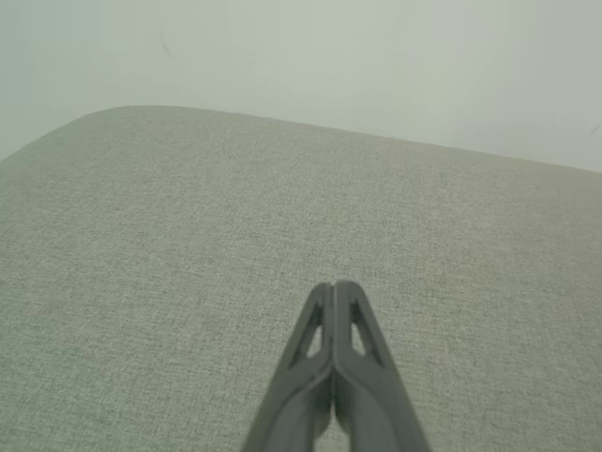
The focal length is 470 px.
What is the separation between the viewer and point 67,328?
9.17 inches

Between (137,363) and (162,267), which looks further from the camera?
(162,267)

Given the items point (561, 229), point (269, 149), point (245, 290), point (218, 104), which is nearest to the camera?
point (245, 290)

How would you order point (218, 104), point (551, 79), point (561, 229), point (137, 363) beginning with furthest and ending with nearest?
1. point (218, 104)
2. point (551, 79)
3. point (561, 229)
4. point (137, 363)

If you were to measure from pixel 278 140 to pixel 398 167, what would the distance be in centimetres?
11.6

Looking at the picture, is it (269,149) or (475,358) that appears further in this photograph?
(269,149)

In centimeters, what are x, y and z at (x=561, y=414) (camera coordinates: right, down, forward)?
(12.5, 9.0, 20.5)

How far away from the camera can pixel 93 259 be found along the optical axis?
27.8 centimetres

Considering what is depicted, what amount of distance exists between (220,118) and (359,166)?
0.171 metres

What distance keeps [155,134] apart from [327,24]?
0.301 metres

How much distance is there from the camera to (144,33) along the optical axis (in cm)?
67.5

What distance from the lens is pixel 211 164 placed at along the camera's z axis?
38.8 cm

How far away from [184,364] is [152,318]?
0.117ft

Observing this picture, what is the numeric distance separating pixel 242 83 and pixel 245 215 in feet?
1.345

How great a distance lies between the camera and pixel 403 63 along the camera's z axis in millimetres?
629

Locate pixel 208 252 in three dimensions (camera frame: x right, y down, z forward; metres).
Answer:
(-0.056, 0.017, 0.285)

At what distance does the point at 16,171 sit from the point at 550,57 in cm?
60.2

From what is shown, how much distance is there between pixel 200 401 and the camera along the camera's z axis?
0.204 meters

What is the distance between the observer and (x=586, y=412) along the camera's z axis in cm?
20.5

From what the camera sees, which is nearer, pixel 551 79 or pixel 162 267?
pixel 162 267

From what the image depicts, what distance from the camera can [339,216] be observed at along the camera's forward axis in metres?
0.326

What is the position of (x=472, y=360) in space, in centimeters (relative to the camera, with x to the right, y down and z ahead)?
(8.8, 6.9, 22.8)

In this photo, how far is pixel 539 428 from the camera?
7.80 inches
